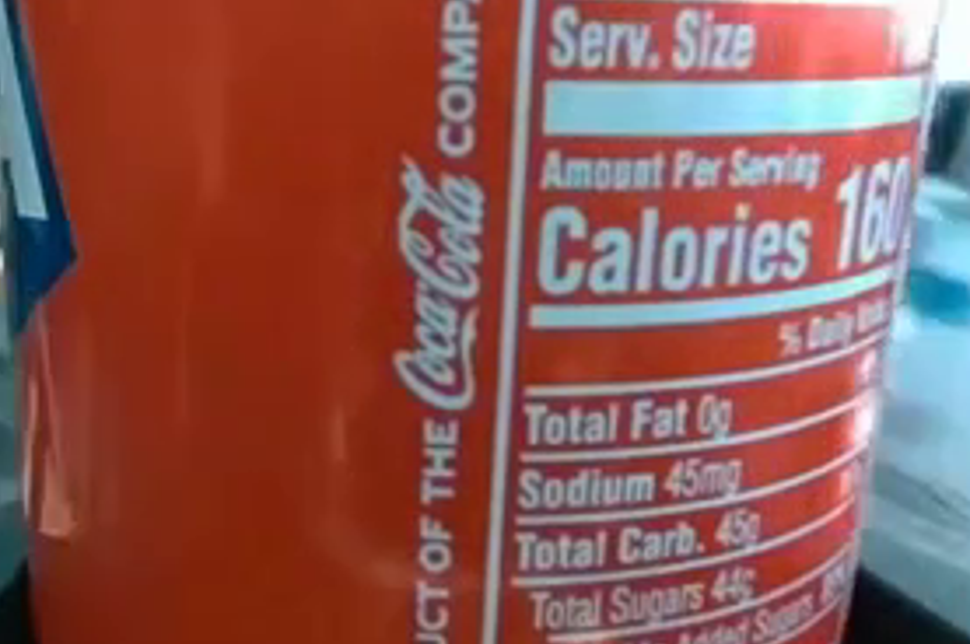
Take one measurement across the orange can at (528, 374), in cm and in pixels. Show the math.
Actual size ≈ 5.4 cm
Edges: (22, 374), (873, 374)
Apparent size = 873 − 22 = 851 px
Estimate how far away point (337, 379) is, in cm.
6.1
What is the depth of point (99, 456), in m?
0.069
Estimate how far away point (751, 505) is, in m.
0.067
